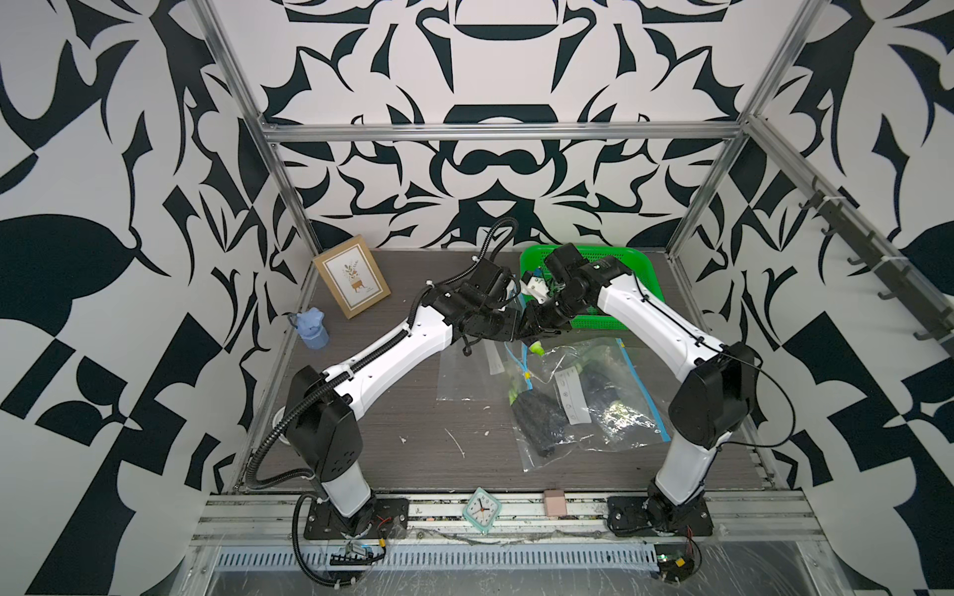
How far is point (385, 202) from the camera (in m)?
1.126
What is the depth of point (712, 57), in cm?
82.9
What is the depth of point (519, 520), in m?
0.761
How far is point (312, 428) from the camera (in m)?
0.474
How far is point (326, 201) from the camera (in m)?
1.116
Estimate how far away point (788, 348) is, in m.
0.825
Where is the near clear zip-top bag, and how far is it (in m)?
(584, 395), 0.846 m
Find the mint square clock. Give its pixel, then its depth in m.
(481, 510), 0.745 m
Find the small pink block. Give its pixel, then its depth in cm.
(555, 501), 76.2 cm
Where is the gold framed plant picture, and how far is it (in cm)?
(350, 270), 103.5 cm
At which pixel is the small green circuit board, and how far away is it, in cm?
(365, 551), 71.9 cm
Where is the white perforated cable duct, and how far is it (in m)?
(295, 559), 0.701 m
